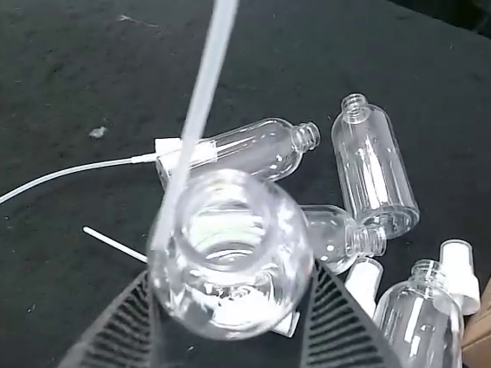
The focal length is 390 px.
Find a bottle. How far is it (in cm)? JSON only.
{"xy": [378, 197], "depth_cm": 23.1}
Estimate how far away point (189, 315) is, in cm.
12.1
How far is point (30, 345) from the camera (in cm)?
21.5
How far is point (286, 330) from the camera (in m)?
0.219
